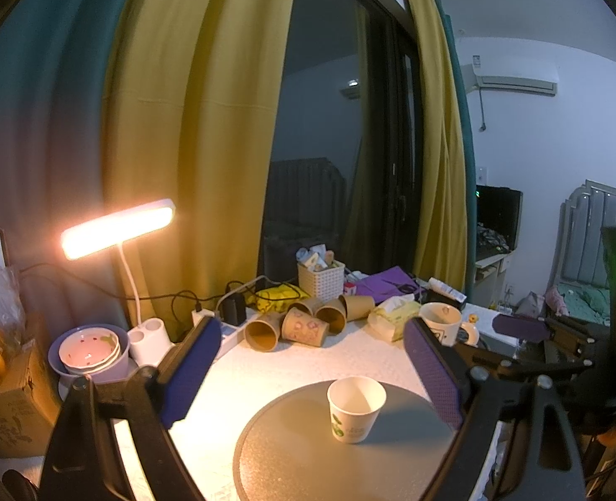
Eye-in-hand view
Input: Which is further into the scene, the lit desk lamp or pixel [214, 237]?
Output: pixel [214, 237]
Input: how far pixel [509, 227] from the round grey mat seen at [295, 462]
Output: approx. 194cm
